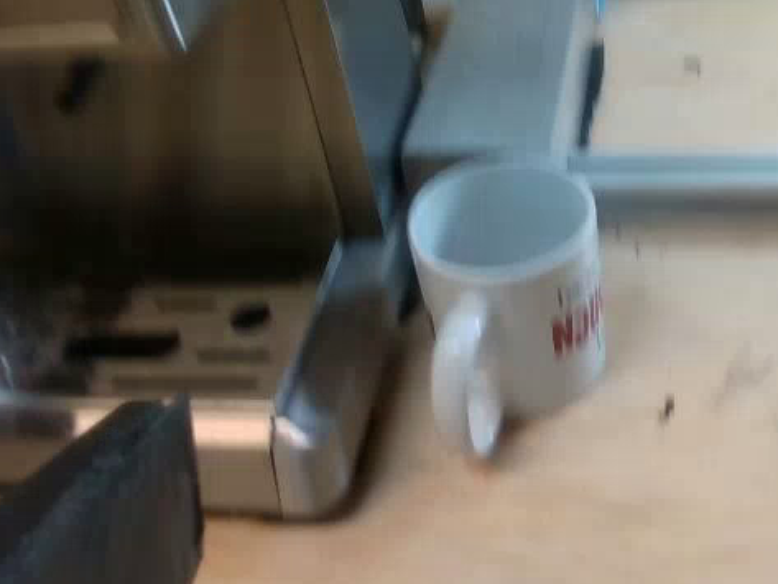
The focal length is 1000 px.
> How long is the upright white mug physically? No need to be exact.
It comes to about 115mm.
> will need to grip the upright white mug, how wide is it
No need to be exact.
Roughly 74mm.
